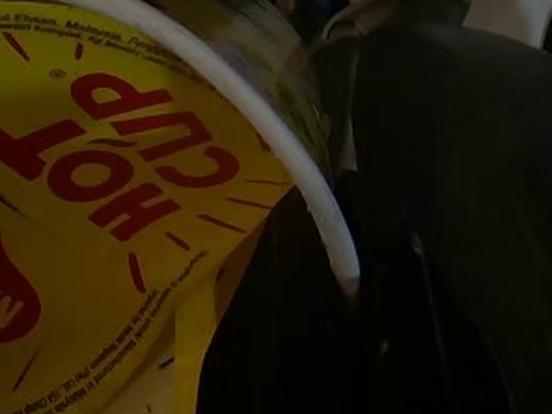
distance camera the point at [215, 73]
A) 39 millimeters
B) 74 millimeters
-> B) 74 millimeters
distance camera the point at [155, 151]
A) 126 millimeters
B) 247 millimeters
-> A) 126 millimeters
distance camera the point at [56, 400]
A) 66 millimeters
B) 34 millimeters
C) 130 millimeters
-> C) 130 millimeters
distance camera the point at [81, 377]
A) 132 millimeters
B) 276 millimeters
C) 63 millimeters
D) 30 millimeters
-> A) 132 millimeters
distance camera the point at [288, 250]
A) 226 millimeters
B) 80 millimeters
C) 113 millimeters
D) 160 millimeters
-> B) 80 millimeters
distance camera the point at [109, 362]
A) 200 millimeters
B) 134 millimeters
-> B) 134 millimeters
